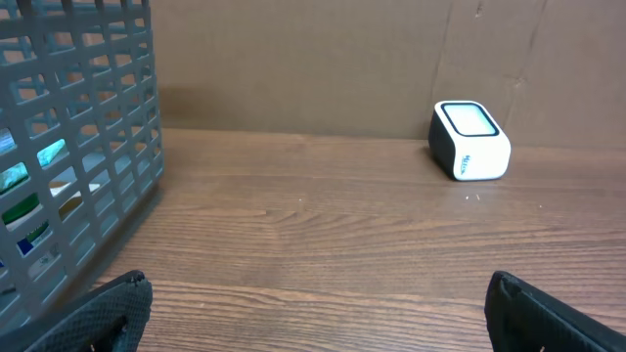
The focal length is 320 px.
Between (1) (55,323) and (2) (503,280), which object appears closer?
(1) (55,323)

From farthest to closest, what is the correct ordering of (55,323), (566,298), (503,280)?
1. (566,298)
2. (503,280)
3. (55,323)

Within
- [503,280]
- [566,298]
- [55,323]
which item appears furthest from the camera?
[566,298]

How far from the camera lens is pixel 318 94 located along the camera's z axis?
0.604 metres

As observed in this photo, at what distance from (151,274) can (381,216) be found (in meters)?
0.267

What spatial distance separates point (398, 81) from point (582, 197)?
13.10 inches

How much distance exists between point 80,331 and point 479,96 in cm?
64.3

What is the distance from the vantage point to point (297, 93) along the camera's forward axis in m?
0.607

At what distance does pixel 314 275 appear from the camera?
31.9 cm

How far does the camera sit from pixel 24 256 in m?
0.205

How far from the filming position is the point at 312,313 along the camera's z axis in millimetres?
281

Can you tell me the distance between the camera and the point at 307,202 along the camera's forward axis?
42.7cm

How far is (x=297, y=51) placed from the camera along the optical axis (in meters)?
0.569

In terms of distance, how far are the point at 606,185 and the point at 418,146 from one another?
0.288 meters

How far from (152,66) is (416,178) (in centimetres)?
38.4

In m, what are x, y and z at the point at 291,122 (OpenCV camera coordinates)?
(-0.045, -0.108, 0.638)

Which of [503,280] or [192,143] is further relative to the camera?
[192,143]

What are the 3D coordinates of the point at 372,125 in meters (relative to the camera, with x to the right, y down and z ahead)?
(0.113, -0.100, 0.624)

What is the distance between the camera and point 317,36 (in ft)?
1.816

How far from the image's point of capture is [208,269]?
1.054 ft

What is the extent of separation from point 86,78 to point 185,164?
274 mm

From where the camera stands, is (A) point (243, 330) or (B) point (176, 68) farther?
(B) point (176, 68)

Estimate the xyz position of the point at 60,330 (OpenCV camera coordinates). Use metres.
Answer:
(-0.051, 0.031, 0.063)
